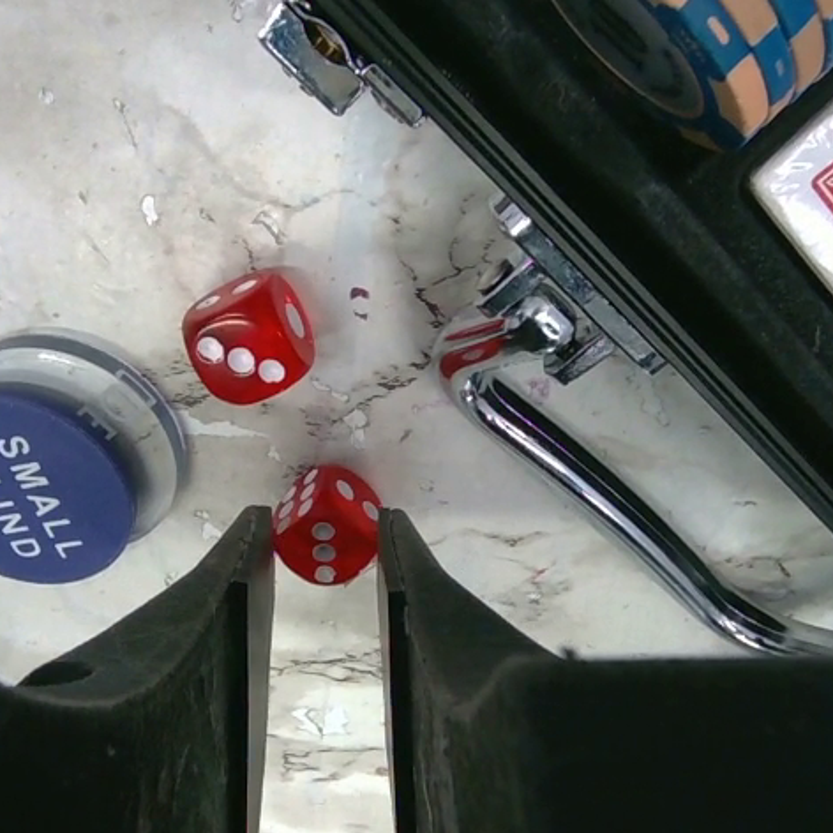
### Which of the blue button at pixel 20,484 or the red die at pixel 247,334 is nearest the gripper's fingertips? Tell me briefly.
The answer is the red die.

